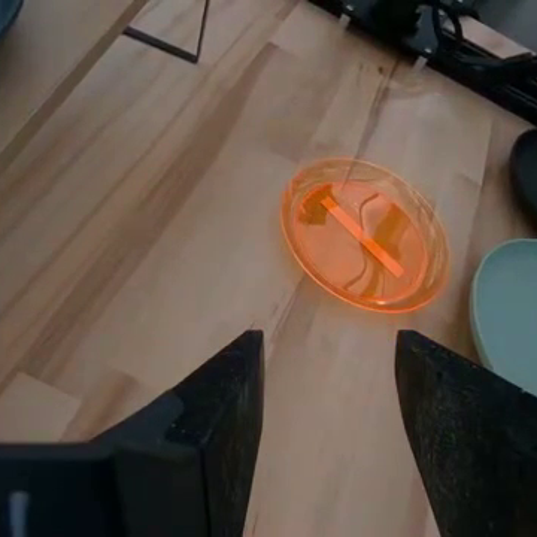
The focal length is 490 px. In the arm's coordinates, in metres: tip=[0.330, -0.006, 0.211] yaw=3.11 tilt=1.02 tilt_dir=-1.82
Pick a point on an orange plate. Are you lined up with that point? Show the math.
Orange plate: pixel (366, 236)
Going straight down, the gripper lands at: (187, 520)
Gap right in the picture ≈ 0.128 m
Gap up in the picture ≈ 0.238 m
Picture right, in the arm's axes = (cos(yaw), sin(yaw)) = (cos(3.11), sin(3.11)) = (-1.000, 0.032)
Picture up, in the arm's axes = (-sin(yaw), cos(yaw)) = (-0.032, -1.000)
Move = gap right * picture right + gap up * picture up = 0.128 * (-1.000, 0.032) + 0.238 * (-0.032, -1.000) = (-0.136, -0.234) m
New position = tip + move = (0.330, -0.006) + (-0.136, -0.234) = (0.194, -0.240) m
Distance to move = sqrt((-0.136)^2 + (-0.234)^2) = 0.271 m
Lined up (within 0.02 m)? 0.271 >= 0.02, so no
